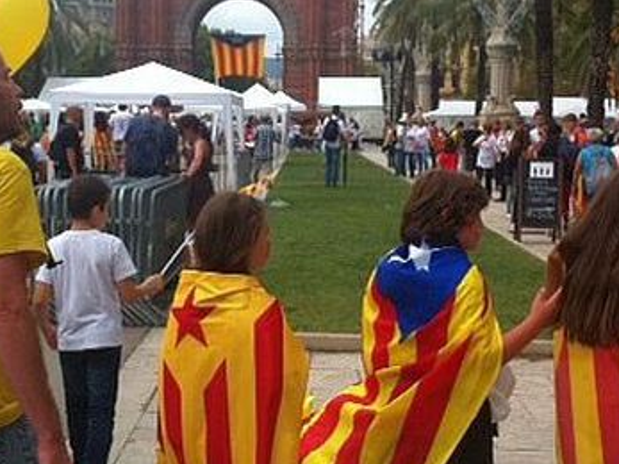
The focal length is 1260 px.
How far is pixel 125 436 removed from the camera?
23.7ft

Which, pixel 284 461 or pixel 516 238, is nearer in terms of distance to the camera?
pixel 284 461

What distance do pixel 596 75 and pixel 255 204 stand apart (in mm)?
22793

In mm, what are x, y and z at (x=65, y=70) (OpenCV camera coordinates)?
(-14505, -9577, 74307)

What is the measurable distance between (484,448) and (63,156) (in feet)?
54.3

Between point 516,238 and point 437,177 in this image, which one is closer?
point 437,177

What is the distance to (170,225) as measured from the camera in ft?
40.0

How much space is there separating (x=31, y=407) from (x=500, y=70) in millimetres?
37601

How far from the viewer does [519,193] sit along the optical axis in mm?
18515

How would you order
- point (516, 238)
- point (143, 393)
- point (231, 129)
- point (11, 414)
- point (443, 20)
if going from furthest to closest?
point (443, 20) > point (231, 129) > point (516, 238) > point (143, 393) > point (11, 414)

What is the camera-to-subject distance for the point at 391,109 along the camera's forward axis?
74836 millimetres

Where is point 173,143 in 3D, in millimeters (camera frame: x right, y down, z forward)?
(-1763, -1148, 16365)

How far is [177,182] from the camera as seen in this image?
505 inches

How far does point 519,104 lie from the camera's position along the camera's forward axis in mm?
55602

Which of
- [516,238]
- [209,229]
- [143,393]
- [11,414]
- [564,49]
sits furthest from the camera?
[564,49]

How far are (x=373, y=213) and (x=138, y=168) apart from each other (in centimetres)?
769

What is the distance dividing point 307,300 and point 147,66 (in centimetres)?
1227

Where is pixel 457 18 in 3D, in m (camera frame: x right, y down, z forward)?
(5.87, -8.46, 50.14)

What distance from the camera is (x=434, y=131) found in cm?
3514

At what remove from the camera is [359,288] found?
12.8 meters

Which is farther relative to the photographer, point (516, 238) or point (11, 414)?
point (516, 238)

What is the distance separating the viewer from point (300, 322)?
10635 mm

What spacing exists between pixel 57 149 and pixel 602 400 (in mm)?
17076
